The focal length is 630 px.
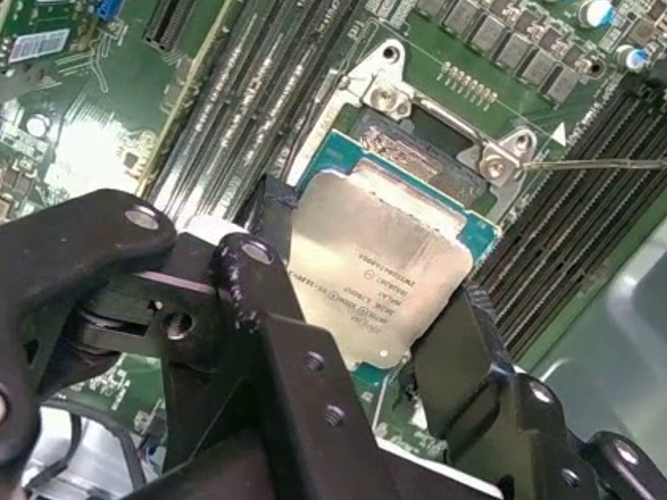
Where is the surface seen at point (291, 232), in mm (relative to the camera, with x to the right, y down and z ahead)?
(-9, -4, 136)

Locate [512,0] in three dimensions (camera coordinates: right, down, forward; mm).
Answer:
(58, -80, 209)

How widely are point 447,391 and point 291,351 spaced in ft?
0.204

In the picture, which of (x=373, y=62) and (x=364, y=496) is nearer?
(x=364, y=496)

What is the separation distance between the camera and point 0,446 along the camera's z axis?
0.059 meters

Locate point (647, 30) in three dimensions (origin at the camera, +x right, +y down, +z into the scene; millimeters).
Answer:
(102, -71, 211)

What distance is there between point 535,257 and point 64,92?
0.180 metres

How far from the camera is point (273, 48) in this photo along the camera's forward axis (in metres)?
0.213

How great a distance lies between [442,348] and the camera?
0.149m

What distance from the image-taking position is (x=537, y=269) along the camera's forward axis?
0.795ft

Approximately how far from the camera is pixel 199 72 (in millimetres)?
216

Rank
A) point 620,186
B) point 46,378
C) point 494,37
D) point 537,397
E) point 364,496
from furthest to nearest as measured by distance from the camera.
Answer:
point 620,186, point 494,37, point 537,397, point 46,378, point 364,496

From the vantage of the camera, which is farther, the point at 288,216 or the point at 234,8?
the point at 234,8

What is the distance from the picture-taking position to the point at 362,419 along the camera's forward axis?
82mm

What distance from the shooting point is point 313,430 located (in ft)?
0.246

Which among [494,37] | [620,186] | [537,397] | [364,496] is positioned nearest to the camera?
[364,496]

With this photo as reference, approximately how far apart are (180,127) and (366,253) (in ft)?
0.352

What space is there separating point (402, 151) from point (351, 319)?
8.5cm

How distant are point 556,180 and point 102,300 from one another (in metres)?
0.177

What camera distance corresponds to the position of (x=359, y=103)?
0.721ft

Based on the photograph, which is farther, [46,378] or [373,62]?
[373,62]

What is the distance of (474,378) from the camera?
13.2 cm
